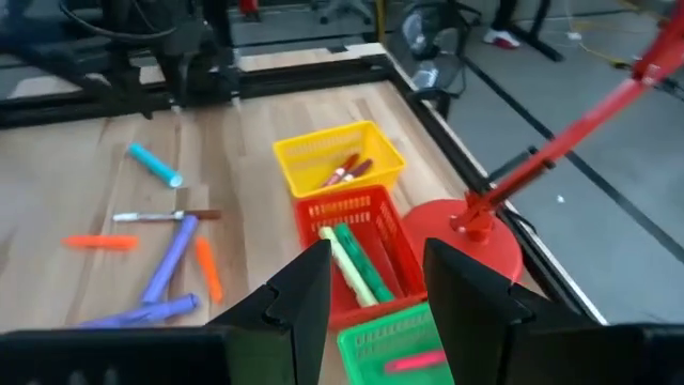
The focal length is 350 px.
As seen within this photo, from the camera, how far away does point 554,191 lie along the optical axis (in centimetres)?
171.4

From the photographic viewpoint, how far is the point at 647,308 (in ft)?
4.23

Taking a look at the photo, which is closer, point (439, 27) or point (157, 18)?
point (157, 18)

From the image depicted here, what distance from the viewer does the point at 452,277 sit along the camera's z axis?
8.1 cm

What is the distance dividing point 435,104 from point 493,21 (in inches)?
115.12

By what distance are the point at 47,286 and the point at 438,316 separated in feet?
1.55

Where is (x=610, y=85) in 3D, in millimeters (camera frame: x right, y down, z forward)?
(1910, -777, 2486)

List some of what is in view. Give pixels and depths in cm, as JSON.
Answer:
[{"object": "red bin", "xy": [381, 234], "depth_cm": 43.1}]

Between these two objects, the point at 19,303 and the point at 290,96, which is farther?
the point at 290,96

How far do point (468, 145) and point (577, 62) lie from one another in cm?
160.7

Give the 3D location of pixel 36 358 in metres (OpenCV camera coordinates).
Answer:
(-0.032, 0.017, 0.035)

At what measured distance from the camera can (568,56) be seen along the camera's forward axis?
9.249ft

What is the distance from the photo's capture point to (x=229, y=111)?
0.63m

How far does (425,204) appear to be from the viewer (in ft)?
1.46

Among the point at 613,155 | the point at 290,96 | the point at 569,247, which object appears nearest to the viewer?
the point at 290,96

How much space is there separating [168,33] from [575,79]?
2935mm

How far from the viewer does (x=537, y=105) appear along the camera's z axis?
226.6cm

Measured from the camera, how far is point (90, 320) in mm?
356
